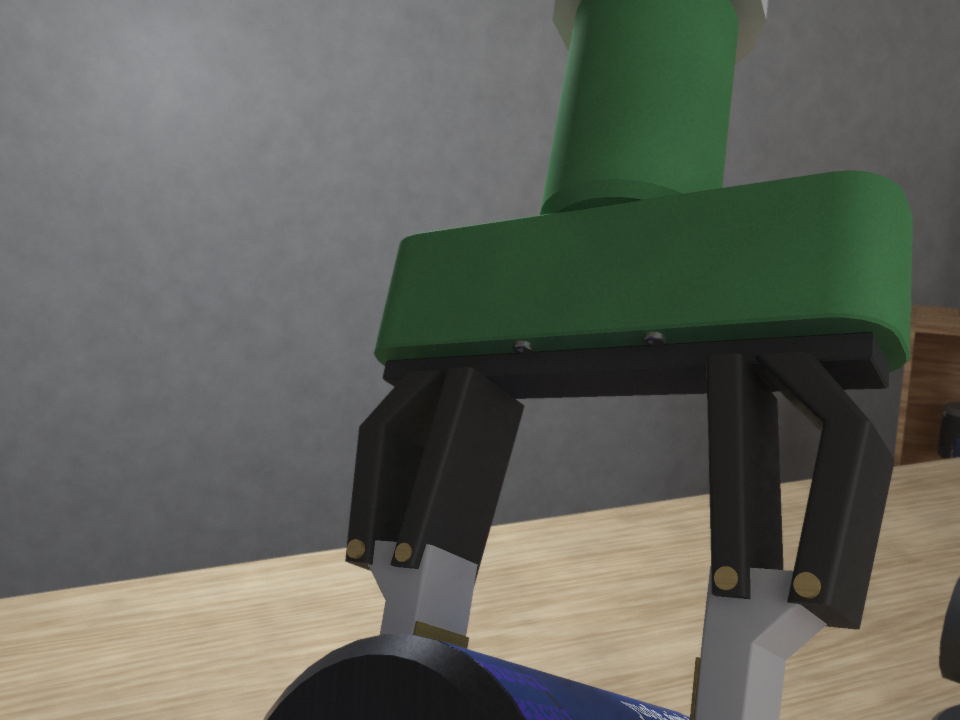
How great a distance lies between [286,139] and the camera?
246.6 cm

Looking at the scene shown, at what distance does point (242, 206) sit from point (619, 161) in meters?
2.36

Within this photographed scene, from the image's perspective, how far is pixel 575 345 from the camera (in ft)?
0.75

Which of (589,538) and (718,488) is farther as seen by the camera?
(589,538)

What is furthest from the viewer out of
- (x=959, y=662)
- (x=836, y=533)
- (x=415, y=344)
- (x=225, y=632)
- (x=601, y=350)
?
(x=225, y=632)

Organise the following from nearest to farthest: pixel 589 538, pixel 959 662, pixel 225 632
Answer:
1. pixel 959 662
2. pixel 225 632
3. pixel 589 538

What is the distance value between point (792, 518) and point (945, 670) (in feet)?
1.42

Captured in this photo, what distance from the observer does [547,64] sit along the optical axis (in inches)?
104.55

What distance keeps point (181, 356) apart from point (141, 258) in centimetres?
27.3

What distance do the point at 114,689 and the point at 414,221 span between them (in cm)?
203.1

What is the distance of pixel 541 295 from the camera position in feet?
0.76

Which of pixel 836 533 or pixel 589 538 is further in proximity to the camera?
pixel 589 538

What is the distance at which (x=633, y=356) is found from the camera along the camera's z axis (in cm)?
21.9

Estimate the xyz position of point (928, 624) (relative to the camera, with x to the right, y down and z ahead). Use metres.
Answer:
(0.371, 0.219, 0.790)

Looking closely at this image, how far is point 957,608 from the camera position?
55.9cm

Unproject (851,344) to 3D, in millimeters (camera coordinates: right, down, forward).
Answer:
(75, -3, 193)

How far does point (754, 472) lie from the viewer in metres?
0.20

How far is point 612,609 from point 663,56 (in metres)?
0.65

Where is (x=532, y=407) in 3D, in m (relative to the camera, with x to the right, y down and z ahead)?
(0.159, 0.144, 2.887)

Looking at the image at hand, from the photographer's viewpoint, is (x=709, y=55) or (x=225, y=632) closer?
(x=709, y=55)

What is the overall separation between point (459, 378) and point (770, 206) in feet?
0.27

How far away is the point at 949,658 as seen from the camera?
563 mm

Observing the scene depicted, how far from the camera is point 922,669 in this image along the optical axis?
725 mm
